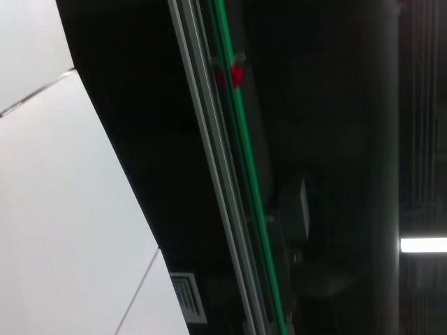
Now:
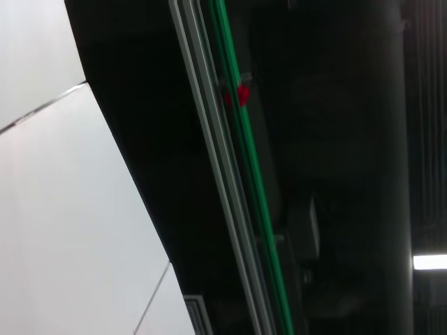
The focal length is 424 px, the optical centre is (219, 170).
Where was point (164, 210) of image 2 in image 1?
[156, 189]
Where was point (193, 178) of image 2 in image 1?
[186, 158]
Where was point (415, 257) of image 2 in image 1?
[402, 241]
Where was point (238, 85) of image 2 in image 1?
[231, 65]
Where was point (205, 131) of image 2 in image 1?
[198, 112]
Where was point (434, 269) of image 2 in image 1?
[421, 251]
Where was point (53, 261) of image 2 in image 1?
[41, 251]
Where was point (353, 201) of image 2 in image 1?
[344, 184]
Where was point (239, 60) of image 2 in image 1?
[233, 40]
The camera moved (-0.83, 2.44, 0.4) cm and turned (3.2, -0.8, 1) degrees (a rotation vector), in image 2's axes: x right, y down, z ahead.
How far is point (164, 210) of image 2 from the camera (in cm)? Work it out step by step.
Same point in image 1: (156, 189)
Lens distortion: small
Without the rotation = (156, 189) rotated by (-3.2, 0.8, -1) degrees = (162, 214)
Disparity in y = 214 - 210 = 4 px, too small to triangulate
Estimated depth ≈ 251.5 cm
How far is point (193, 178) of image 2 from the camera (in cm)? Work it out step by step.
Same point in image 1: (186, 158)
Lens distortion: small
Without the rotation = (186, 158) rotated by (-3.2, 0.8, -1) degrees = (192, 182)
Disparity in y = 182 - 178 = 4 px, too small to triangulate
Estimated depth ≈ 236.1 cm
